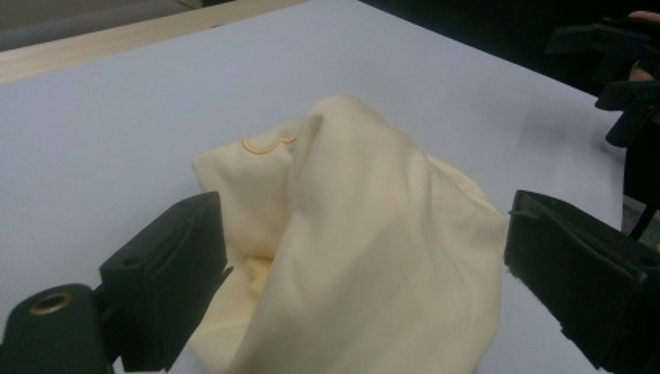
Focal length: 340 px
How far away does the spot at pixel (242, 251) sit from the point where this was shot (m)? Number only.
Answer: 0.174
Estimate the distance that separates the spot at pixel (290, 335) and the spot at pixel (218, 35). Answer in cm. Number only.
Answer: 40.7
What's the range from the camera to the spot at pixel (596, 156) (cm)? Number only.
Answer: 37.7
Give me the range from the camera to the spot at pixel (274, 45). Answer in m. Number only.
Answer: 0.426
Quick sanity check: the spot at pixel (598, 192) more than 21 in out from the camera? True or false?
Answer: False.
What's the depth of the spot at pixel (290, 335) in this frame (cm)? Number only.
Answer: 12.1
